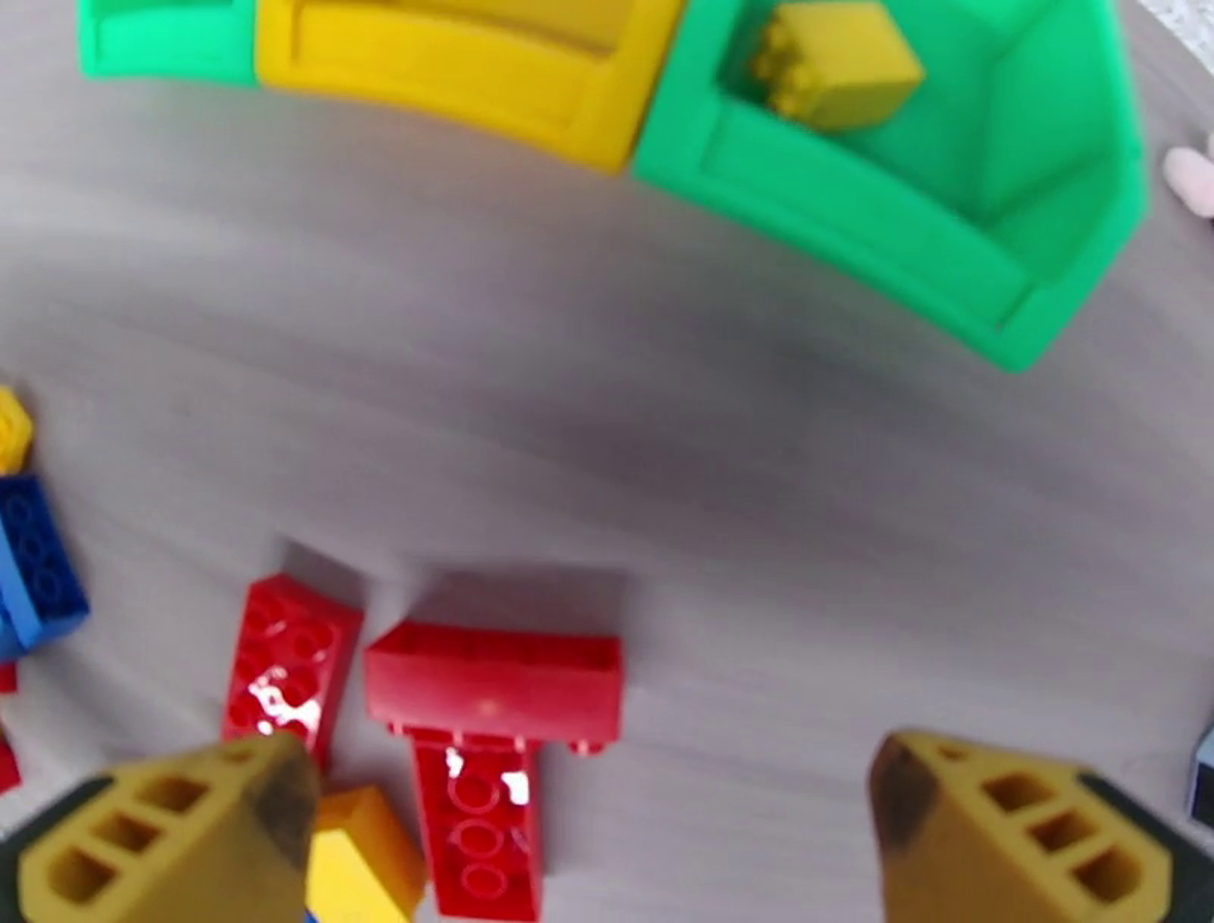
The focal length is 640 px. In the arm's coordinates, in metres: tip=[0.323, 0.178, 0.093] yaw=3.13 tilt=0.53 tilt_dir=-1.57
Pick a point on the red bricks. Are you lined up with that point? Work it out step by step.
Red bricks: pixel (493, 683)
Going straight down, the gripper lands at: (613, 689)
Offset right in the image ≈ -0.027 m
Offset up in the image ≈ 0.002 m
Image right, in the arm's axes = (cos(yaw), sin(yaw)) = (cos(3.13), sin(3.13)) = (-1.000, 0.012)
Image up, in the arm's axes = (-sin(yaw), cos(yaw)) = (-0.012, -1.000)
Move = offset right * image right + offset up * image up = -0.027 * (-1.000, 0.012) + 0.002 * (-0.012, -1.000) = (0.027, -0.002) m
Goal = tip + move = (0.323, 0.178) + (0.027, -0.002) = (0.350, 0.176) m
Length of the move = sqrt(0.027^2 + (-0.002)^2) = 0.027 m
Lined up (within 0.02 m)? 0.027 >= 0.02, so no
